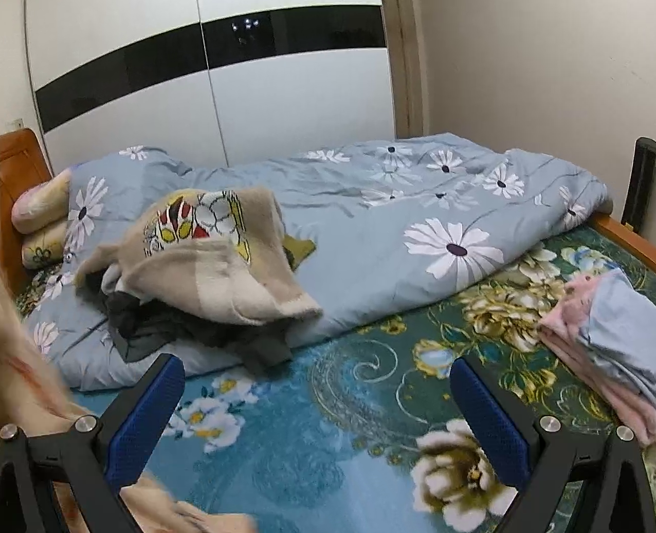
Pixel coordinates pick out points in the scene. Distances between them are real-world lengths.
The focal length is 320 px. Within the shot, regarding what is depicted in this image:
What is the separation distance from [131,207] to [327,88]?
1.294m

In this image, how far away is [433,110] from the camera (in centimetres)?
305.9

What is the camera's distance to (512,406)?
0.077m

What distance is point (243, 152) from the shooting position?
5.494 ft

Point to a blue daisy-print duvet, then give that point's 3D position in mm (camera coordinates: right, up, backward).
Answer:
(394, 220), at (160, 109, -742)

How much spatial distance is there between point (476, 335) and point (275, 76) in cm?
163.5

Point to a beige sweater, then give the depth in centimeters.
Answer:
(213, 257), 49.9 centimeters

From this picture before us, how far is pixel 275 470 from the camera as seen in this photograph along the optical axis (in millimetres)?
354

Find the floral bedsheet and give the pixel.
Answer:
(368,385)

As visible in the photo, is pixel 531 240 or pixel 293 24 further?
pixel 293 24

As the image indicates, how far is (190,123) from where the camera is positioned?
150.3 centimetres

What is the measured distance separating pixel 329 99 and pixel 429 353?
5.291 ft

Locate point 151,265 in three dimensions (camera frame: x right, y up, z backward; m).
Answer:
(-0.294, 0.001, -0.470)

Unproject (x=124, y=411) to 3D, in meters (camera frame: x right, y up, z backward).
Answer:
(-0.060, -0.043, -0.072)

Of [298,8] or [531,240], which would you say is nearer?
[531,240]

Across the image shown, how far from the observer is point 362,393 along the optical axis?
1.458 feet

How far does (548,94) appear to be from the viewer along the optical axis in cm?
158.5

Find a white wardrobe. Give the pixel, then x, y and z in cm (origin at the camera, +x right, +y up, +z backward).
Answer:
(213, 66), at (-60.7, 108.2, -137.5)

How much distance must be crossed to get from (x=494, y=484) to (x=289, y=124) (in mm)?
1803

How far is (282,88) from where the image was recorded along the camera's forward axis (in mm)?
1549

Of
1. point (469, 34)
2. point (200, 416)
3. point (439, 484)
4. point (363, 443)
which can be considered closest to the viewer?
point (439, 484)
